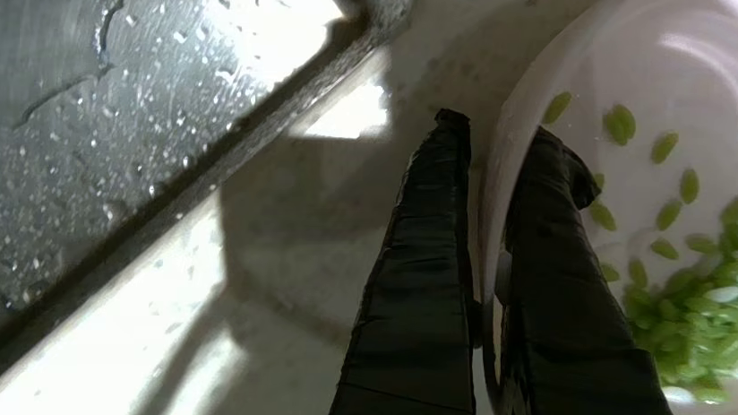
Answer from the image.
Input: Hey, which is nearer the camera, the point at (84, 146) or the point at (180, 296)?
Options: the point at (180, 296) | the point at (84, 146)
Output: the point at (180, 296)
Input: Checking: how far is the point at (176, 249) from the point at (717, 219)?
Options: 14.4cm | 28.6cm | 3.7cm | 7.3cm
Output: 14.4cm
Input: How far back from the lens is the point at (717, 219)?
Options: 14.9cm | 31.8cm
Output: 14.9cm
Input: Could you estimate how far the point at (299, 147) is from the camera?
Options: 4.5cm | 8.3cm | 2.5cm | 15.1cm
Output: 15.1cm
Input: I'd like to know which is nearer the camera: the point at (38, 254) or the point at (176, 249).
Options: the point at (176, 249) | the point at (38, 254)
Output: the point at (176, 249)
